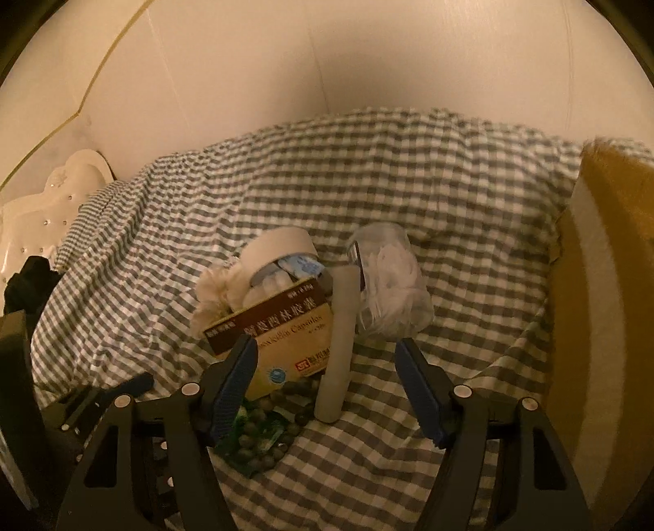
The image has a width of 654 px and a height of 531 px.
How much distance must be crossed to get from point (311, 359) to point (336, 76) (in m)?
0.374

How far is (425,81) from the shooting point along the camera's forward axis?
24.6cm

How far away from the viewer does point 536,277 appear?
0.177 meters

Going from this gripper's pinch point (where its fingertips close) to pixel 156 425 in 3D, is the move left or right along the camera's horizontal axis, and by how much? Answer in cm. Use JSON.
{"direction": "left", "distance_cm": 5.6}

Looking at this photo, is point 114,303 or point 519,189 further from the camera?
point 114,303

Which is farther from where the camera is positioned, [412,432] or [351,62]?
[351,62]

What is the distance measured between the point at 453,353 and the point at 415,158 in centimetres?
19.9

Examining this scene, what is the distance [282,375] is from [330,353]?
0.043m

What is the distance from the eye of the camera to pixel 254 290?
0.234 meters

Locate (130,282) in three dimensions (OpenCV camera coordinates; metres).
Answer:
(-0.340, 0.015, 0.343)

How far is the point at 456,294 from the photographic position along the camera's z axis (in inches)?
8.01

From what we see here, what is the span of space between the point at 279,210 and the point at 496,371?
294 millimetres

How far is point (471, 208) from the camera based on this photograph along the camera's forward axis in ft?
0.685

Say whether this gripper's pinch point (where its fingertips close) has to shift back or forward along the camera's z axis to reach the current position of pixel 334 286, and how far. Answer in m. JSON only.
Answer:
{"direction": "forward", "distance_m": 0.066}

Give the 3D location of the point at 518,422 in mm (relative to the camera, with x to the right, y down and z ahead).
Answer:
(65, 50, 55)

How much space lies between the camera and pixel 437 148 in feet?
0.735

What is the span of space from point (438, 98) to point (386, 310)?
299mm

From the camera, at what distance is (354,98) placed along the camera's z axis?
1.013ft

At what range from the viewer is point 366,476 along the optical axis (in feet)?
0.437

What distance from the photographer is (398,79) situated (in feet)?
0.856

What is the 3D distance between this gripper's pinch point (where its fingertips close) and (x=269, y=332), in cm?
7.4

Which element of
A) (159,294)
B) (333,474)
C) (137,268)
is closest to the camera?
(333,474)

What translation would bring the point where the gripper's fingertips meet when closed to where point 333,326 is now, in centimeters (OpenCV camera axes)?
(0.5, 0.4, 6.1)

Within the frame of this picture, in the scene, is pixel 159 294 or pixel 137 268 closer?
pixel 159 294

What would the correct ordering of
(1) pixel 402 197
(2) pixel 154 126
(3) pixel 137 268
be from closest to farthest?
(1) pixel 402 197 → (3) pixel 137 268 → (2) pixel 154 126

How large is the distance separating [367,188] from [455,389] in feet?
0.772

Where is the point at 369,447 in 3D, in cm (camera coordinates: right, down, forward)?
(3.2, 12.5, 14.9)
